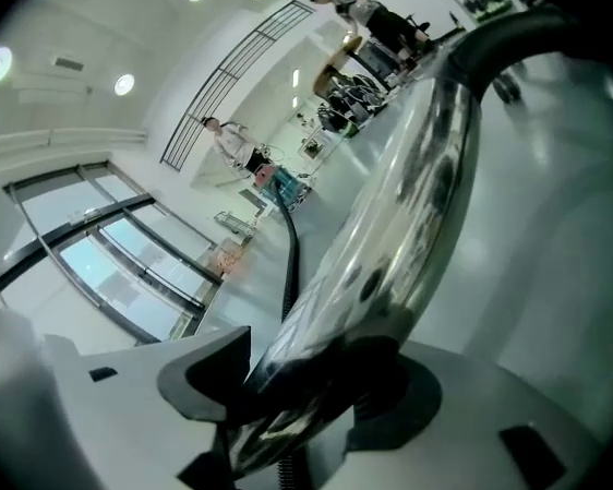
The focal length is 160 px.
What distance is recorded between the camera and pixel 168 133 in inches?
132.33

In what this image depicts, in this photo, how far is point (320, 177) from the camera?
1.46 m

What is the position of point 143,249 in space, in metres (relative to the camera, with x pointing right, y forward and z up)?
(-2.792, 2.095, -0.053)

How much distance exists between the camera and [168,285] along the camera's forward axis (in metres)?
2.07

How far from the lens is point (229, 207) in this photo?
4955mm

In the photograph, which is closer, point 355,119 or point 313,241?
point 313,241

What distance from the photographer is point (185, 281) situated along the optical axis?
240.2 cm

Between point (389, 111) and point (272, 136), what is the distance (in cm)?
774.7

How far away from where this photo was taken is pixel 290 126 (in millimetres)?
6939

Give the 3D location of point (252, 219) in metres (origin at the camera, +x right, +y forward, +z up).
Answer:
(-1.857, 5.483, 0.877)

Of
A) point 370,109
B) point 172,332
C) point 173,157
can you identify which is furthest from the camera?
point 173,157

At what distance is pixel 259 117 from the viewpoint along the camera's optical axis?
475.4 centimetres

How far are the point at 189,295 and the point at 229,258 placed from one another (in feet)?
3.42

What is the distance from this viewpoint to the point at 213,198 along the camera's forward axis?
15.130 feet

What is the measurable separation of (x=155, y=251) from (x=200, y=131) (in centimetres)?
347.8

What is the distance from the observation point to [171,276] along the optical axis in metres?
2.23

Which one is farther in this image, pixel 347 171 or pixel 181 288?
pixel 181 288

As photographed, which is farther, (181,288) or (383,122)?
(181,288)

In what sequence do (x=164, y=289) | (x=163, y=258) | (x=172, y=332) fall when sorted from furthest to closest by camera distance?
(x=163, y=258)
(x=164, y=289)
(x=172, y=332)

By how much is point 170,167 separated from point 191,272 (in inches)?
144.18

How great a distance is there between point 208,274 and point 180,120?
4.44 meters

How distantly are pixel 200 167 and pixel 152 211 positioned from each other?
1.87 m

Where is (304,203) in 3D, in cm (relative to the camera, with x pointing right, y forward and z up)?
(-1.1, 124.2, 31.7)
